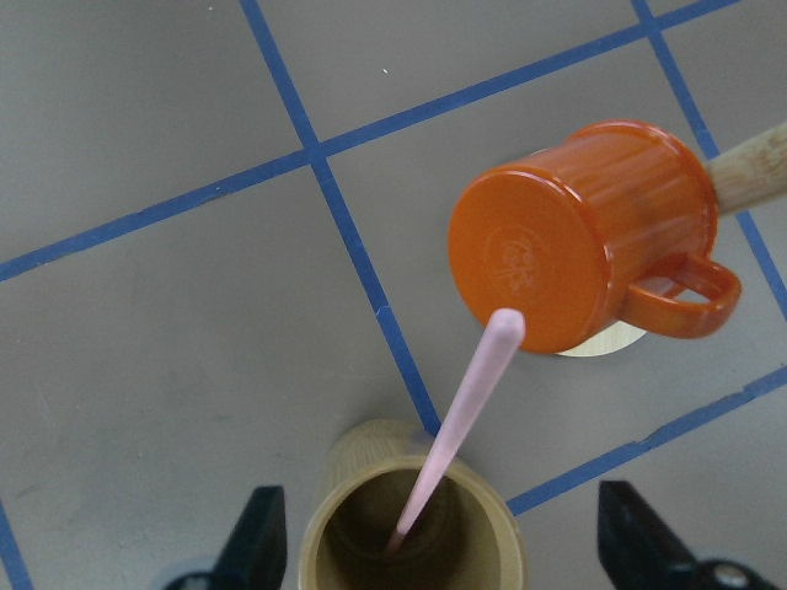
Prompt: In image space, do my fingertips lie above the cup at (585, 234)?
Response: No.

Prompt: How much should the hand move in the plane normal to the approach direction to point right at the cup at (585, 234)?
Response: Shift 1.7 in right and 2.9 in up.

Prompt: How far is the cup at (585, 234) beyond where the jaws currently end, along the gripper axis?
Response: The cup at (585, 234) is 0.7 in ahead.

